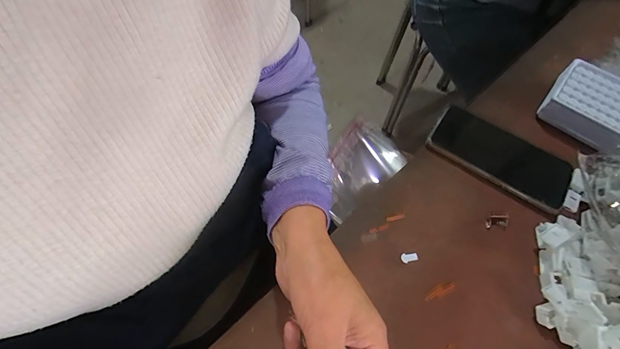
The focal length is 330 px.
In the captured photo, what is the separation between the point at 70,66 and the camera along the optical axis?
18.9 centimetres

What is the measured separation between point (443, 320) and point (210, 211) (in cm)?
24.4

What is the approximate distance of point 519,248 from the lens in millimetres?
367

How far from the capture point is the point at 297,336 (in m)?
0.251

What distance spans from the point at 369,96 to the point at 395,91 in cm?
51.0

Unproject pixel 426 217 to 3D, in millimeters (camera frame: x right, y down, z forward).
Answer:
(132, 49, 376)

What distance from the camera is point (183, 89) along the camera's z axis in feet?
0.761

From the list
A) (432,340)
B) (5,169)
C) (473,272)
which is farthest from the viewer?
(473,272)

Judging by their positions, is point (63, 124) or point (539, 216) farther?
point (539, 216)

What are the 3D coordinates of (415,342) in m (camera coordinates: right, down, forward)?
(0.098, 0.157, 0.309)

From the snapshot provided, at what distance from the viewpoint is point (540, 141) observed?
0.454 metres

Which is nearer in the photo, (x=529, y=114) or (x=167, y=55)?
(x=167, y=55)

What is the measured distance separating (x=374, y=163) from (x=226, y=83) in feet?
2.309

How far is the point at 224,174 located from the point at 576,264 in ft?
1.210

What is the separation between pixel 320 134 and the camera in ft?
1.158

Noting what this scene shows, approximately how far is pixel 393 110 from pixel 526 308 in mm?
1093

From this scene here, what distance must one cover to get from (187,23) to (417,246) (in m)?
0.299

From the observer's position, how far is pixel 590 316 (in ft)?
0.984

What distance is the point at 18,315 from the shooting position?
21.4cm

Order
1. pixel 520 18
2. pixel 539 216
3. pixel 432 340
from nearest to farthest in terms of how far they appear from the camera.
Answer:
1. pixel 432 340
2. pixel 539 216
3. pixel 520 18

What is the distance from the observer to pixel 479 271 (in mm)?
348

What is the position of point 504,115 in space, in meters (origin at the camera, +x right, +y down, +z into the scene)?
(0.278, -0.085, 0.473)
